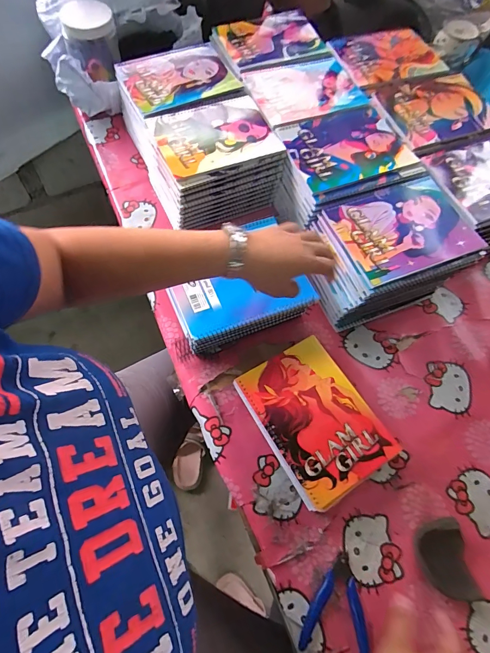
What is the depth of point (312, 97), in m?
0.679
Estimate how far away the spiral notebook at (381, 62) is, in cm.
72.6
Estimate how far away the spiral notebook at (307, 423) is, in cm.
52.8
